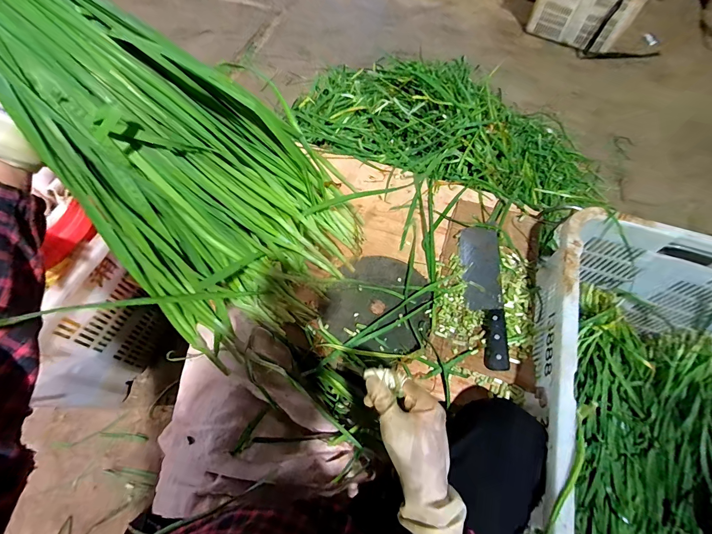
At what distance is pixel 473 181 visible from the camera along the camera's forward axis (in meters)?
0.721

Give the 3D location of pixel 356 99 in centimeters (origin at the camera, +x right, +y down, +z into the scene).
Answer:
(0.2, -39.6, 75.7)

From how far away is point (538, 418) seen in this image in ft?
1.586

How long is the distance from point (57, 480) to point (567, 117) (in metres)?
1.761

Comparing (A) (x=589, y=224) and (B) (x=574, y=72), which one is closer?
(A) (x=589, y=224)

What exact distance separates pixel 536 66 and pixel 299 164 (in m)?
1.491

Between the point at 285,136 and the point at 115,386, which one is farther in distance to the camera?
the point at 115,386

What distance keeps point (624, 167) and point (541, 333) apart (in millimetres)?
867

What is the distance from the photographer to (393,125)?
2.674ft

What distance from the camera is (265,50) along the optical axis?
1327 mm

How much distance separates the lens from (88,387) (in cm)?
59.2

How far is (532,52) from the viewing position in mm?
1353

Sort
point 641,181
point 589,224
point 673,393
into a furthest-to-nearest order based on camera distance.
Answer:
1. point 641,181
2. point 673,393
3. point 589,224

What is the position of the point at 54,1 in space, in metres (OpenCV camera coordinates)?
(-0.186, -0.163, 0.197)

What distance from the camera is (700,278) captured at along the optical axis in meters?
0.572

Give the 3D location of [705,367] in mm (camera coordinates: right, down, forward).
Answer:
(662, 191, 606)

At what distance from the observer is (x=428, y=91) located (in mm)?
796

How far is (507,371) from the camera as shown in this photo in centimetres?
51.0

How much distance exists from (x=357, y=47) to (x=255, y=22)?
0.472 m

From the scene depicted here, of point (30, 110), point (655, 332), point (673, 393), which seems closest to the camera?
point (30, 110)

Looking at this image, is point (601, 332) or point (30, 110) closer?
point (30, 110)

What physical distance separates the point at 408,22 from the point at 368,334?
5.080ft

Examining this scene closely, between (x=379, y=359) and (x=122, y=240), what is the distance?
14.96 inches
